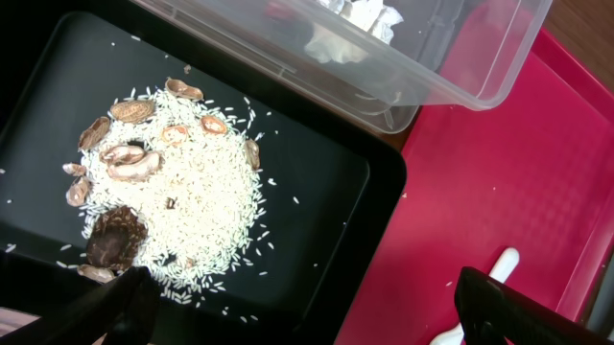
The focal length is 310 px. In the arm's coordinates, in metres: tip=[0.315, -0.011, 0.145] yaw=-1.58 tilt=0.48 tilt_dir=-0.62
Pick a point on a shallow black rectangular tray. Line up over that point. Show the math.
Shallow black rectangular tray: at (333, 168)
Where the gripper would land: (249, 203)
Offset right in the image ≈ 0.069 m
Offset up in the image ≈ 0.027 m
Image right, in the arm's axes = (cos(yaw), sin(yaw)) = (cos(-1.58), sin(-1.58)) = (-0.009, -1.000)
Image up, in the arm's axes = (-sin(yaw), cos(yaw)) = (1.000, -0.009)
Move = offset right * image right + offset up * image up = 0.069 * (-0.009, -1.000) + 0.027 * (1.000, -0.009) = (0.026, -0.069) m
Goal = tip + move = (0.315, -0.011) + (0.026, -0.069) = (0.341, -0.080) m
Distance to move = sqrt(0.026^2 + (-0.069)^2) = 0.074 m
Already lined up (within 0.02 m)? 0.074 >= 0.02, so no
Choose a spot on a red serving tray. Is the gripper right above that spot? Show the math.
Red serving tray: at (510, 164)
Where the gripper would land: (249, 203)
Offset right in the image ≈ 0.264 m
Offset up in the image ≈ 0.030 m
Image right, in the arm's axes = (cos(yaw), sin(yaw)) = (cos(-1.58), sin(-1.58)) = (-0.009, -1.000)
Image up, in the arm's axes = (-sin(yaw), cos(yaw)) = (1.000, -0.009)
Move = offset right * image right + offset up * image up = 0.264 * (-0.009, -1.000) + 0.030 * (1.000, -0.009) = (0.028, -0.264) m
Goal = tip + move = (0.315, -0.011) + (0.028, -0.264) = (0.343, -0.275) m
Distance to move = sqrt(0.028^2 + (-0.264)^2) = 0.265 m
Lined up (within 0.02 m)? 0.265 >= 0.02, so no
